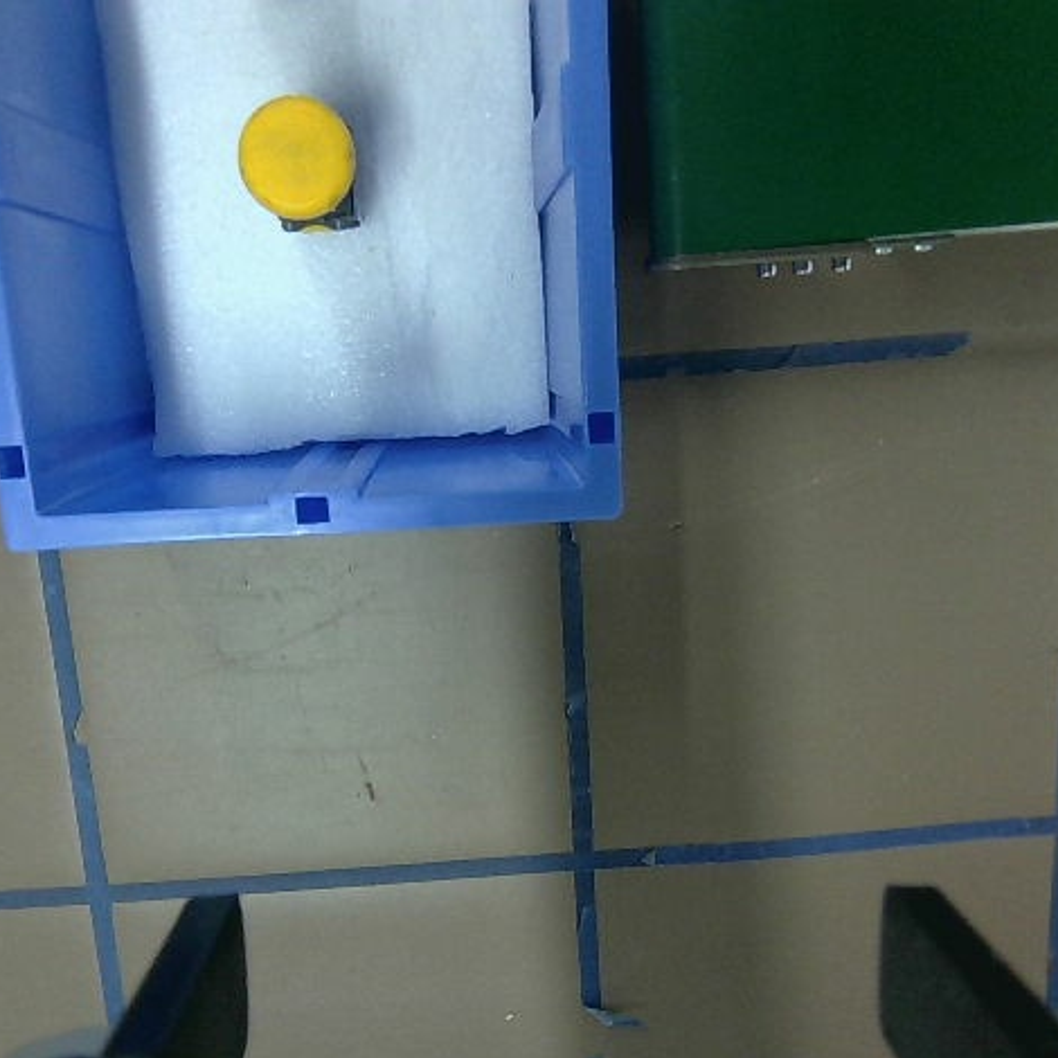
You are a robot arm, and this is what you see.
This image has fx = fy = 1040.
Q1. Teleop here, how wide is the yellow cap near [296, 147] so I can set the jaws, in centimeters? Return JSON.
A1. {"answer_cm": 4}

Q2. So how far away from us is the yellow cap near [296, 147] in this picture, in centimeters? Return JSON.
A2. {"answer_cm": 34}

